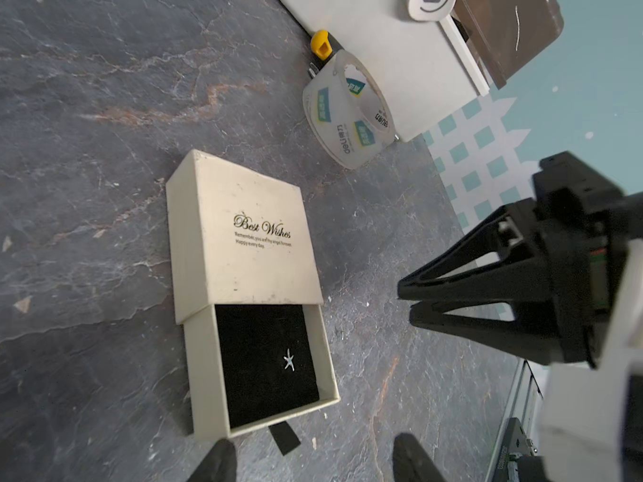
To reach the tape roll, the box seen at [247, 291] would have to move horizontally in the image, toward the right.
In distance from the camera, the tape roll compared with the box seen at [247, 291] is farther.
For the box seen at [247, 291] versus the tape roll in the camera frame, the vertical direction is down.
